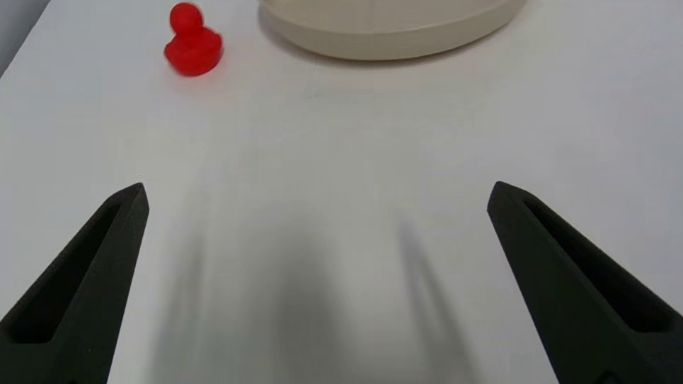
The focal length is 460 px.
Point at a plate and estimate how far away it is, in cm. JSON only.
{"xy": [396, 35], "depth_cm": 29.0}
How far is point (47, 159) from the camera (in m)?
0.317
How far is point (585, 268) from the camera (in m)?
0.090
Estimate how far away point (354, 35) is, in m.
0.298
